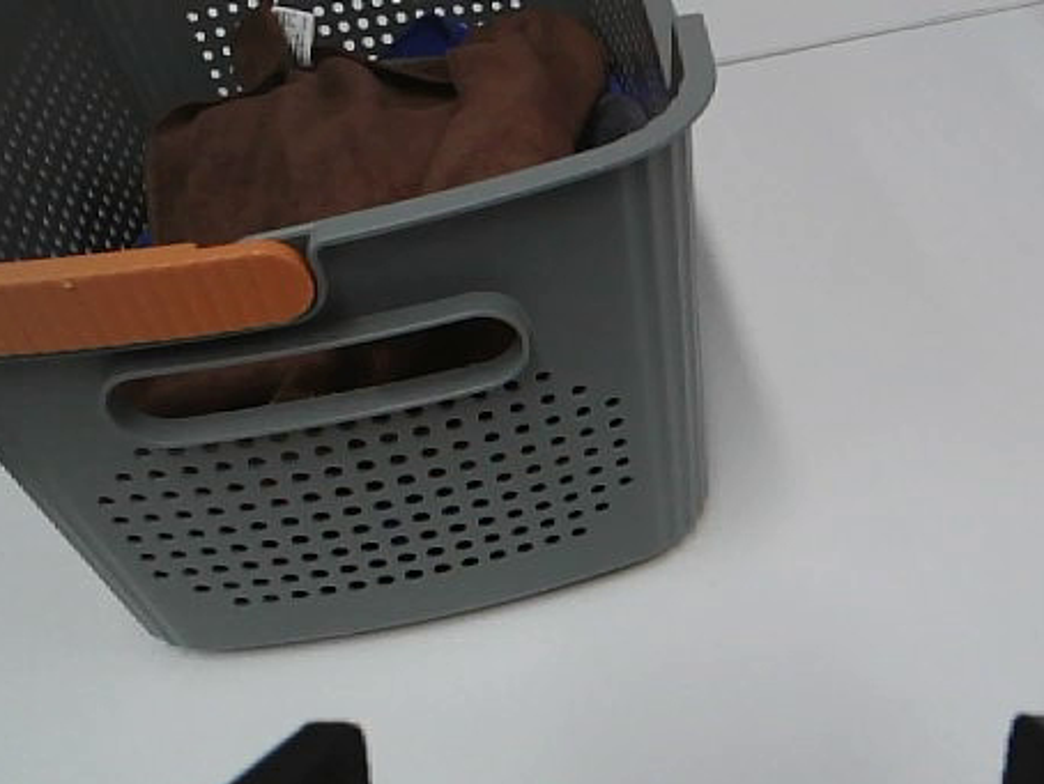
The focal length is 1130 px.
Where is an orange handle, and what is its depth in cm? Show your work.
Location: (134, 295)
Opposite edges: (125, 252), (135, 343)
Size in the image = sqrt((135 - 125)^2 + (343 - 252)^2) = 92 px
True size ≈ 2.4 cm
Depth = focal length * true size / size in the image = 1130 * 2.4 / 92 = 29.5 cm
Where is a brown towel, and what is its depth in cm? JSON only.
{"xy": [373, 139], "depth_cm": 46.0}
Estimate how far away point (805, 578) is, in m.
0.449
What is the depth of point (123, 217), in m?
0.529
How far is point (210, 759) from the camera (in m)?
0.417
